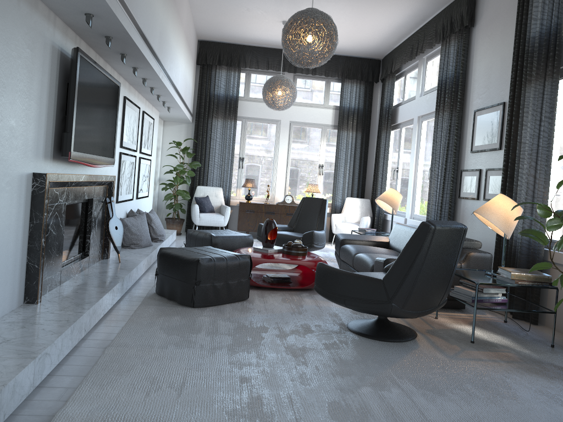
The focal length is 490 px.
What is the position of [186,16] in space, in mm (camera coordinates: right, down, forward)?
(-1253, -2310, 6437)

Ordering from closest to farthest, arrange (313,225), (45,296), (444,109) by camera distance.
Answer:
(45,296)
(444,109)
(313,225)

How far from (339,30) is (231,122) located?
2.40m

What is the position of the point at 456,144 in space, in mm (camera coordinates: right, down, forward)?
(1993, -540, 5563)

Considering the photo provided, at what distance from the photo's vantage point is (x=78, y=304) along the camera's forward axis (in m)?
2.91

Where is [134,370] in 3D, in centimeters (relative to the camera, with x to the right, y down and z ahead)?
(-71, 87, 237)

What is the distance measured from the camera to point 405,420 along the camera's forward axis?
2.06 m

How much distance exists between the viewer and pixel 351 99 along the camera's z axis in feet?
28.1

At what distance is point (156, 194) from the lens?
328 inches

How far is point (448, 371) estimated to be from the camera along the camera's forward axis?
8.79ft

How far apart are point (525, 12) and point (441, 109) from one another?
1.72 metres

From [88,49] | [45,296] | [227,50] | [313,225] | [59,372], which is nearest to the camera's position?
[59,372]

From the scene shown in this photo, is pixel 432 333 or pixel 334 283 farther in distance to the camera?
pixel 432 333

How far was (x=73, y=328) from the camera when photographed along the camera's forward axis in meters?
2.54

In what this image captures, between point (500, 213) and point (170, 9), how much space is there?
145 inches

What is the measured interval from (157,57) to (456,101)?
338 centimetres

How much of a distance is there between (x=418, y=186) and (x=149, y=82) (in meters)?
3.97

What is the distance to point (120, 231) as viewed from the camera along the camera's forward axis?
4412mm

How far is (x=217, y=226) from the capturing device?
780 centimetres

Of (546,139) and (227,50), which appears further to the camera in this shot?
(227,50)

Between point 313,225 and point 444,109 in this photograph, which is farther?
point 313,225

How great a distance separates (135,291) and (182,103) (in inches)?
136

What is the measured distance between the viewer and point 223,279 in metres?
3.72
